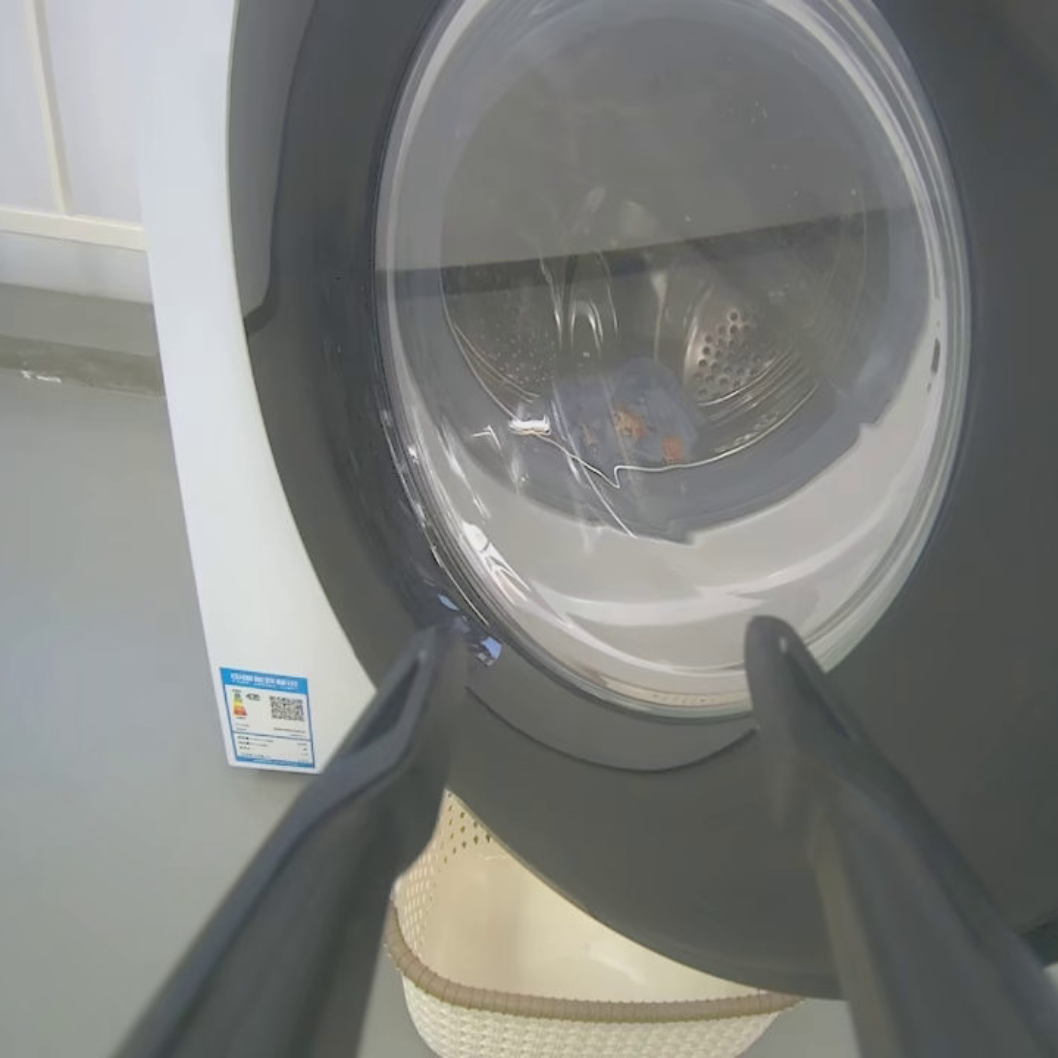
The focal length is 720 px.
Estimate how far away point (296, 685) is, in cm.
53.6
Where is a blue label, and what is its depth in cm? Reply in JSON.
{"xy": [271, 719], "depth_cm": 55.5}
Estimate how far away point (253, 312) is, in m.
0.38
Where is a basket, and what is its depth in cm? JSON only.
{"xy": [510, 970], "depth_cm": 50.7}
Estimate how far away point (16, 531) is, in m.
0.82
